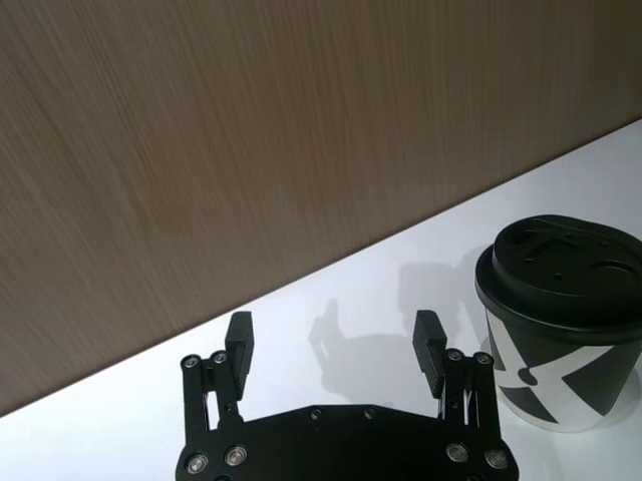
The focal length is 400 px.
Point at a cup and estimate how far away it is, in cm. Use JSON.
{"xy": [562, 322], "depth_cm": 17.7}
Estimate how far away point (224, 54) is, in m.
0.308
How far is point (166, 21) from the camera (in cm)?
28.2
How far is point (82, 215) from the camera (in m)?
0.306
